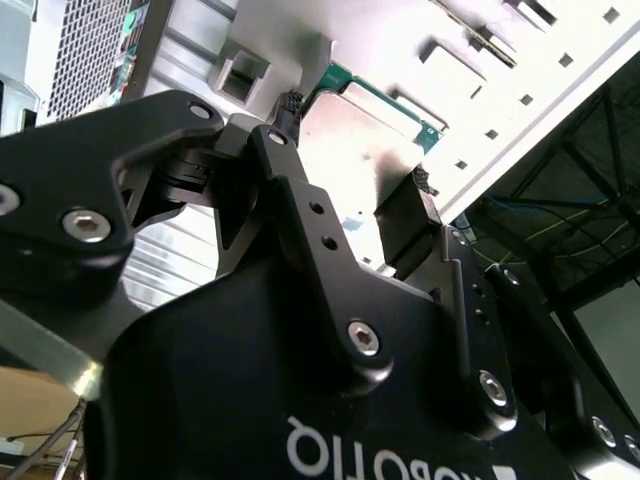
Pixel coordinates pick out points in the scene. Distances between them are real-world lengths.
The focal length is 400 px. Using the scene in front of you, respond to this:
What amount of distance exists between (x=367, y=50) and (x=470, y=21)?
0.08 metres

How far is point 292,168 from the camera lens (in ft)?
0.34

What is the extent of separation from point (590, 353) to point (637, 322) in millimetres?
166

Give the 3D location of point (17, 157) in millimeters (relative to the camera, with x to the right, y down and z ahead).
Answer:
(-51, -14, 67)

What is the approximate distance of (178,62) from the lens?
0.33 meters

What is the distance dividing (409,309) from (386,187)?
0.252 ft

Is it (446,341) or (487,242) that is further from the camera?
(487,242)

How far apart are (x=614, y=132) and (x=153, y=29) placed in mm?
1169

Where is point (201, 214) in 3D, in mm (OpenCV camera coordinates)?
(-129, -27, 439)

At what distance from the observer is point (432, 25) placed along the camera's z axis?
30.7cm

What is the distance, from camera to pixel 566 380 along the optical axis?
99 mm

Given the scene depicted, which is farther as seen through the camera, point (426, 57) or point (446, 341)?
point (426, 57)

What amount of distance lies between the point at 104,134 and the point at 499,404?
9.5 centimetres

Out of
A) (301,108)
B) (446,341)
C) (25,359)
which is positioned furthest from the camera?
(301,108)

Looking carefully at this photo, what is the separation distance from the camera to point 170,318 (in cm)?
6.3

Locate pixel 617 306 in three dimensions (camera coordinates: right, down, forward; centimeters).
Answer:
(92.7, 21.0, 121.0)

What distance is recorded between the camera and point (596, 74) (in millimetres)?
332

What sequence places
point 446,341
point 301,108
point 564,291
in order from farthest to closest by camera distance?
point 564,291, point 301,108, point 446,341

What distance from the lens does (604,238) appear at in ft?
4.94

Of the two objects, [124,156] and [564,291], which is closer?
[124,156]

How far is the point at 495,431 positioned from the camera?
7.3cm

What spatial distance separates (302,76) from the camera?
324 millimetres

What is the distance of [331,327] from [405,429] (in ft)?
0.07
